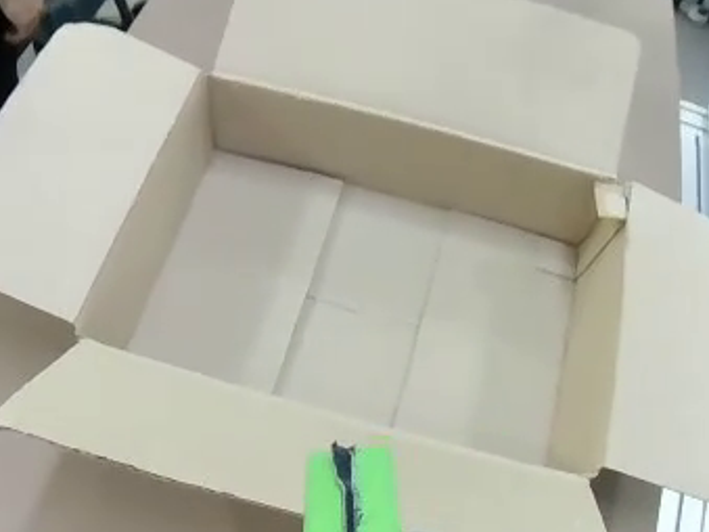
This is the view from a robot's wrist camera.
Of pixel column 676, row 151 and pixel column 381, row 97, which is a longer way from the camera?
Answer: pixel column 676, row 151
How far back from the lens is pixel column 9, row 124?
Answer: 512 millimetres
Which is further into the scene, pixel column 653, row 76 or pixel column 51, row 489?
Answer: pixel column 653, row 76
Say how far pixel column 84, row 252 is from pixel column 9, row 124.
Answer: 122 millimetres
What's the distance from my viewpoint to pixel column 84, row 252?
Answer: 490 millimetres
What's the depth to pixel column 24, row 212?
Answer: 487 millimetres
